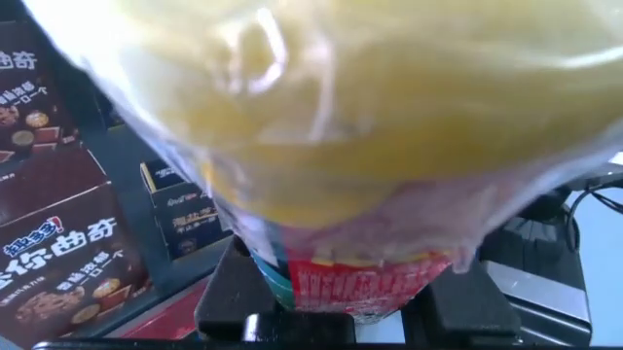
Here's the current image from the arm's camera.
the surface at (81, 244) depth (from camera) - 22.1cm
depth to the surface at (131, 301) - 26.6cm
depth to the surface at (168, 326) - 27.8cm
